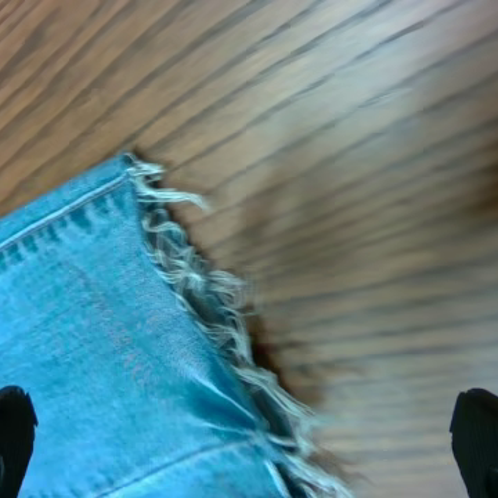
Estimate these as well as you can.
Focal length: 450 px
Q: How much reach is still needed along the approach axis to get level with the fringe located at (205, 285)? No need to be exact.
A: 8 centimeters
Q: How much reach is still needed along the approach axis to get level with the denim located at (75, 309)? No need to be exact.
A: 9 centimeters
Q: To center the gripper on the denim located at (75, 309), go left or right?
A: Left
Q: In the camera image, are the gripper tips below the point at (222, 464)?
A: No
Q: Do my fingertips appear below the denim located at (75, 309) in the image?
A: Yes
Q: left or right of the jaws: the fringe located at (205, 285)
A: Left
